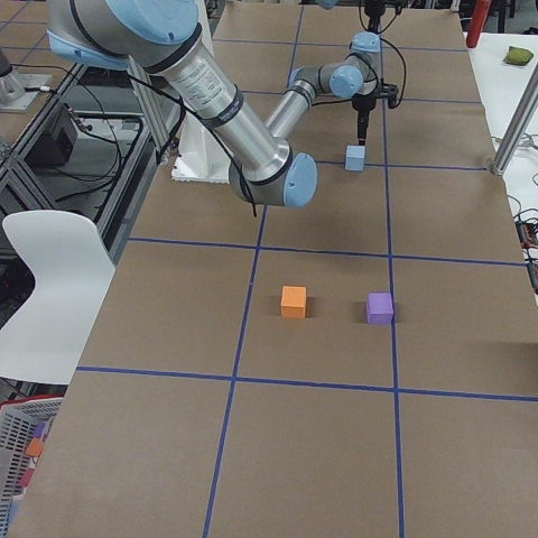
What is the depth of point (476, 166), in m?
1.454
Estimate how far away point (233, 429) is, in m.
0.949
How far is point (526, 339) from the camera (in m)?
1.081
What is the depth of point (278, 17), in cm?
207.3
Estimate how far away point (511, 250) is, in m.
1.244
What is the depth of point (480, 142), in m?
1.529
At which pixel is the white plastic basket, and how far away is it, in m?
(21, 425), 1.664 m
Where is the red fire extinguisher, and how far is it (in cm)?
(479, 16), 200.8 cm
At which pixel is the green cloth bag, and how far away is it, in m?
(516, 55), 2.014 m
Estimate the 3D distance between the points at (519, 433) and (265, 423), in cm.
58.2
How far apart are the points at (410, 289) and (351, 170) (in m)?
0.505
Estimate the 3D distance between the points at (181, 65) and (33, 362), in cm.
130.0
